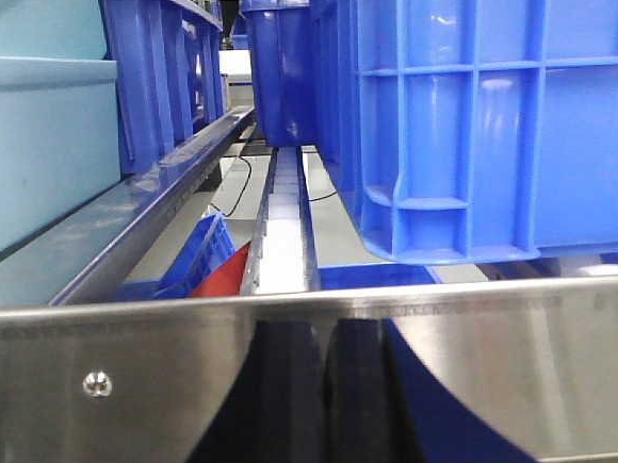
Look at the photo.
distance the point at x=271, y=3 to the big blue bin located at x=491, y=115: 17.2 in
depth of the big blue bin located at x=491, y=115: 8.6 in
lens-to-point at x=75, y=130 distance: 14.6 in
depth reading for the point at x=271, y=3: 23.0 in
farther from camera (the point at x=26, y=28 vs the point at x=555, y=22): the point at x=26, y=28
